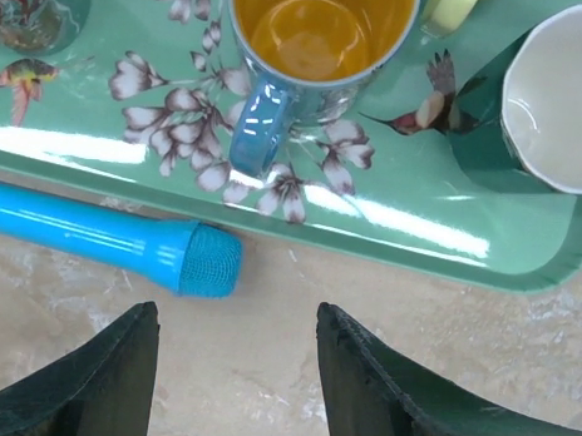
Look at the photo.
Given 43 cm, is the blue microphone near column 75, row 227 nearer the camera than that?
yes
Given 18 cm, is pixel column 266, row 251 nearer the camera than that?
no
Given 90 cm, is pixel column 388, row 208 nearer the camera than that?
yes
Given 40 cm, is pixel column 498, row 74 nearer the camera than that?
yes
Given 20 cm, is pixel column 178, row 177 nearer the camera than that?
no
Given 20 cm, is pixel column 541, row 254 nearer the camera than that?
no
